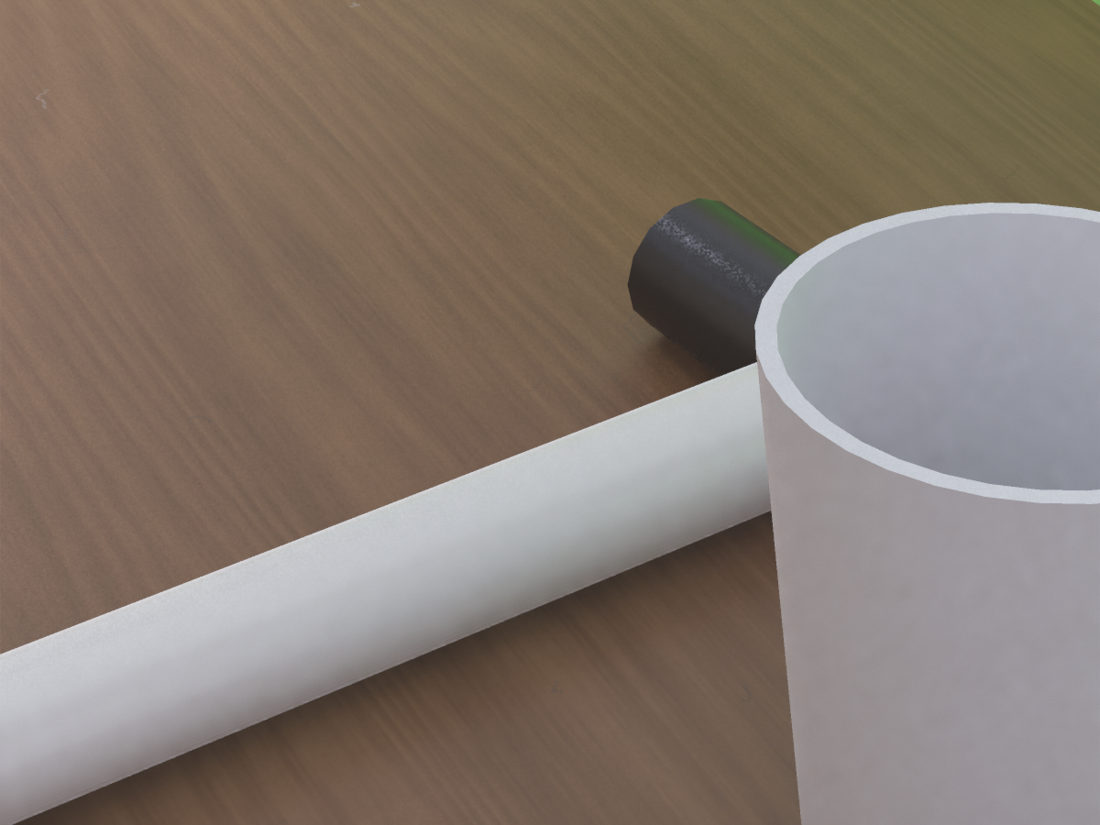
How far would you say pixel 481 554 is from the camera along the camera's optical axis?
0.550 meters

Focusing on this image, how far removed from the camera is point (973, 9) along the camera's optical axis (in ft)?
2.498

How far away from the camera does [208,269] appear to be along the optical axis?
0.665m

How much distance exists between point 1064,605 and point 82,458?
22.5 centimetres

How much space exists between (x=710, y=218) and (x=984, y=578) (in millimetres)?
199

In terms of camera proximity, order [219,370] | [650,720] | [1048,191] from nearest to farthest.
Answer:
[650,720]
[219,370]
[1048,191]

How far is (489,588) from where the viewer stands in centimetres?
55.2

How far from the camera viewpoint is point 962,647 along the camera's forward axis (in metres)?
0.451

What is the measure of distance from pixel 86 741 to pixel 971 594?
0.481 ft

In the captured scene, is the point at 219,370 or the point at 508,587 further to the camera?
the point at 219,370

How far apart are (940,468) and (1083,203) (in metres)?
0.192

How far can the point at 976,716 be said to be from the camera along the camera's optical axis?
0.458 metres

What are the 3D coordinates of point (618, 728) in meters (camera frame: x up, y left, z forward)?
(-0.051, -0.011, 0.546)

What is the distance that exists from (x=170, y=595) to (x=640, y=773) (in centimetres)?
7.9

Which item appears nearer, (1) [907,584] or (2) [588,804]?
(1) [907,584]

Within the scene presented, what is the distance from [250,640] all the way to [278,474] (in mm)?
80

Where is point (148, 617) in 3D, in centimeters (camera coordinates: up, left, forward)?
(-3.2, 6.2, 52.8)

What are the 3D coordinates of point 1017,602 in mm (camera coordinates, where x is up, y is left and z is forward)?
(-25, -61, 443)

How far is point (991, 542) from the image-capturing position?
1.436 ft

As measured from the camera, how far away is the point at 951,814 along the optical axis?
0.471 meters

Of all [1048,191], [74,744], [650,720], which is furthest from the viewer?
[1048,191]

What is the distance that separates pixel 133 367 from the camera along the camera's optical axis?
0.635 meters
